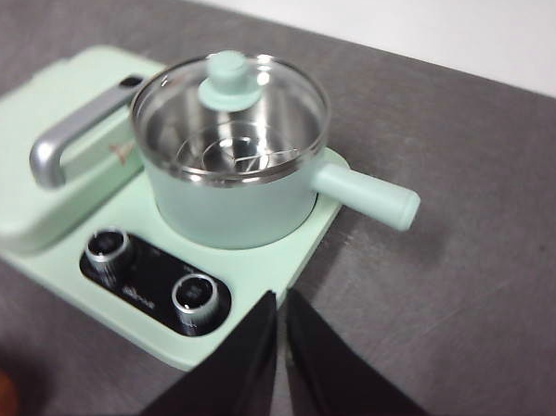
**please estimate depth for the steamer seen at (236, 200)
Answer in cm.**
30.4 cm.

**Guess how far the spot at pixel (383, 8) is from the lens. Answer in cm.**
64.6 cm.

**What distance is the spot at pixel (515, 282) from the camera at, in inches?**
15.9 in.

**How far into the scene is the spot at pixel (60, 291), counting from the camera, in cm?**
32.9 cm.

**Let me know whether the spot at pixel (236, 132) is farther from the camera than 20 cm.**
Yep.

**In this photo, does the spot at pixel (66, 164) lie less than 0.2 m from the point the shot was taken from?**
Nope.

